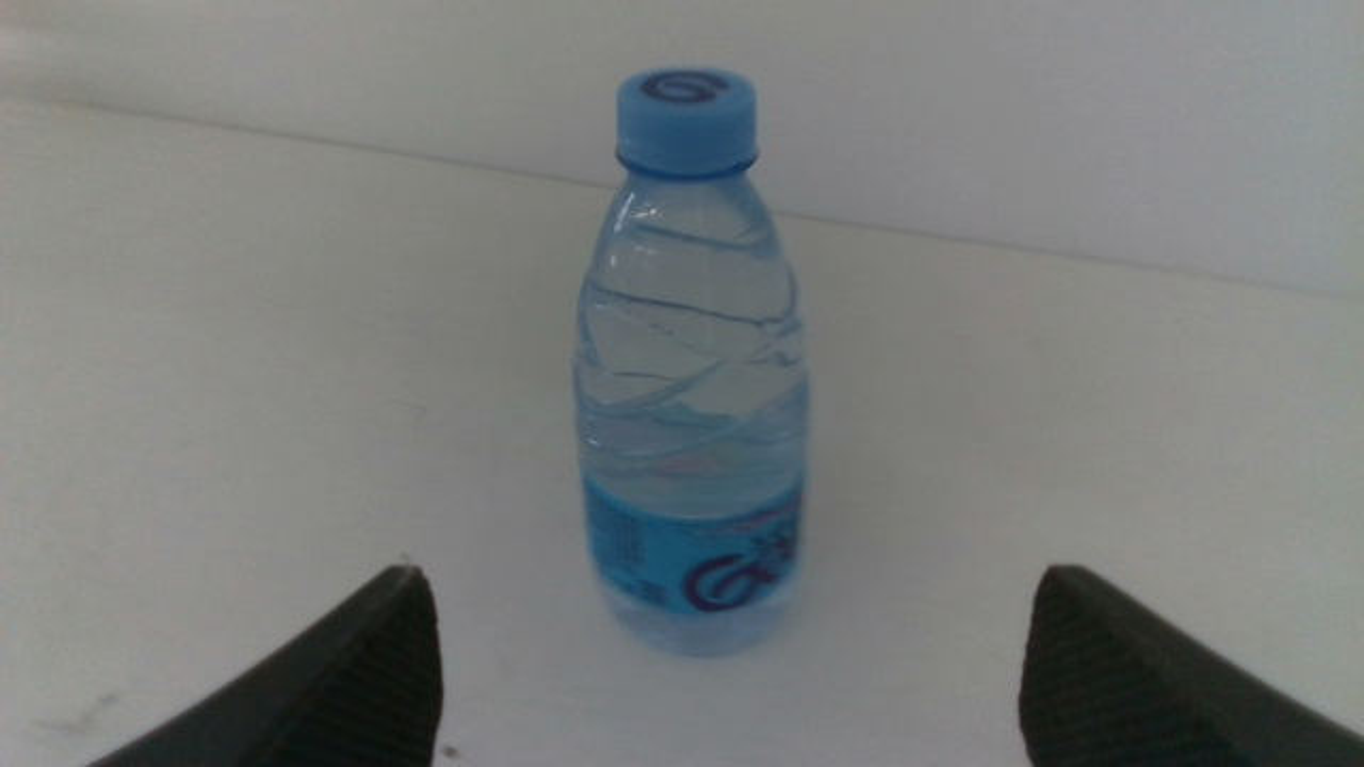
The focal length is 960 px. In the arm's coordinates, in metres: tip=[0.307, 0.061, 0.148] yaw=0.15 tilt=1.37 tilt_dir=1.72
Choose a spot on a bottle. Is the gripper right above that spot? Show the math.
Bottle: at (717, 327)
Where the gripper would land: below the picture
Gap right in the picture: about 0.002 m
Gap up in the picture: about 0.118 m
Picture right, in the arm's axes = (cos(yaw), sin(yaw)) = (cos(0.15), sin(0.15)) = (0.989, 0.149)
Picture up, in the arm's axes = (-sin(yaw), cos(yaw)) = (-0.149, 0.989)
Move = gap right * picture right + gap up * picture up = 0.002 * (0.989, 0.149) + 0.118 * (-0.149, 0.989) = (-0.016, 0.117) m
Target = tip + move = (0.307, 0.061) + (-0.016, 0.117) = (0.291, 0.178) m
Length of the move = sqrt((-0.016)^2 + 0.117^2) = 0.118 m
Lined up (within 0.02 m)? 0.118 >= 0.02, so no
